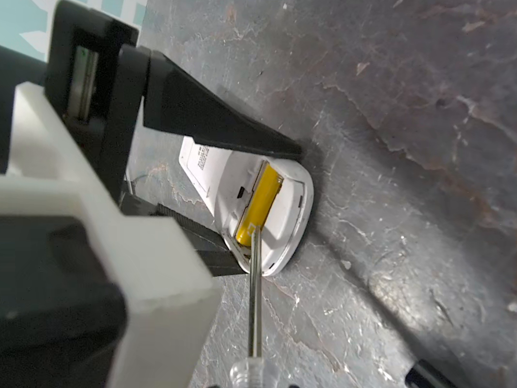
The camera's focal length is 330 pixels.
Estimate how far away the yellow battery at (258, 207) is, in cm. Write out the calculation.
True size ~ 4.0 cm
Endpoints: (242, 245), (274, 170)
Apparent size = sqrt((274 - 242)**2 + (245 - 170)**2) = 82 px
Distance from the camera = focal length * true size / apparent size = 330 * 4.0 / 82 = 16.1 cm
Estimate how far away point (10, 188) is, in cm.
6.1
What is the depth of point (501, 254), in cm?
9.0
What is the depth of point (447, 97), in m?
0.105
